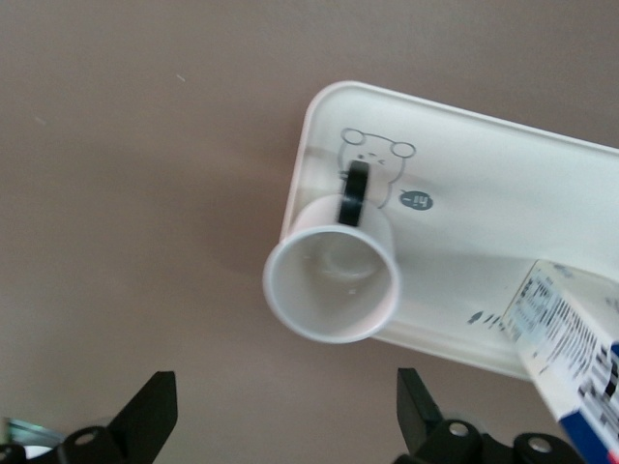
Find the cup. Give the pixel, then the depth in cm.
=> (334, 275), 35 centimetres
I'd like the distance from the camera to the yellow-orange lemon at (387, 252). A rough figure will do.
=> no yellow-orange lemon visible
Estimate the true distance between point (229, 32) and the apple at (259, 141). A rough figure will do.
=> not in this picture
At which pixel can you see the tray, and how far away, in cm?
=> (484, 184), 30 centimetres
